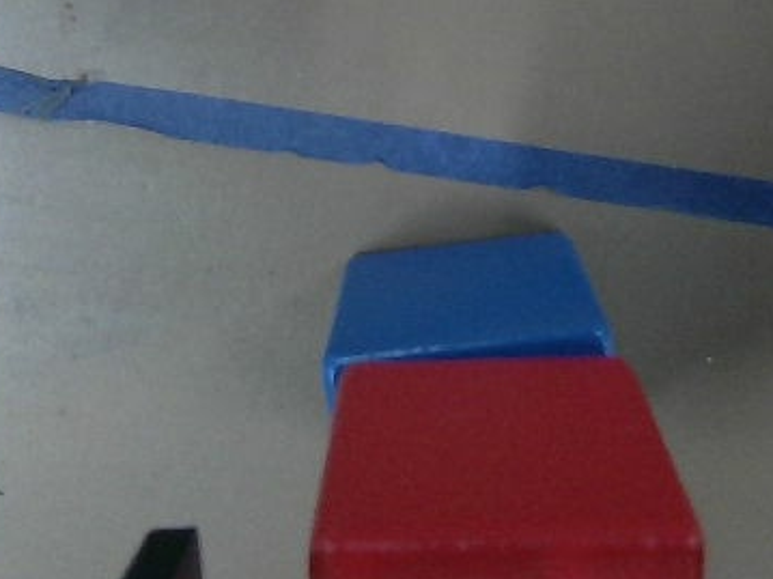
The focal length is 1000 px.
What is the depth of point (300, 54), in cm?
20.2
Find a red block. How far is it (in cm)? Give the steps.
Pixel: (507, 534)
Edges: (315, 530), (698, 530)
Apparent size = 698 - 315 = 383 px
Physical size ≈ 4.6 cm
Depth = focal length · physical size / apparent size = 1000 · 4.6 / 383 = 12.0 cm
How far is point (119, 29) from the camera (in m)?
0.201
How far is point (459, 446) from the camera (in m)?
0.139
